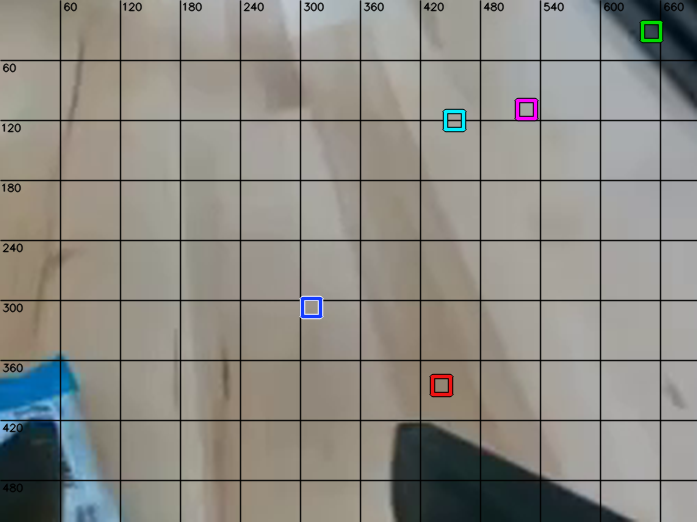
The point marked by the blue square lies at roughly 23 cm from the camera.
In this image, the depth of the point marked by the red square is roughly 21 cm.
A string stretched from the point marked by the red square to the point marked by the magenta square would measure 11 cm.
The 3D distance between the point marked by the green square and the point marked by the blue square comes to 14 cm.
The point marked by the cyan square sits 28 cm from the camera.
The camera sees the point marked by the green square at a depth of 30 cm.
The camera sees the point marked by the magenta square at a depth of 28 cm.
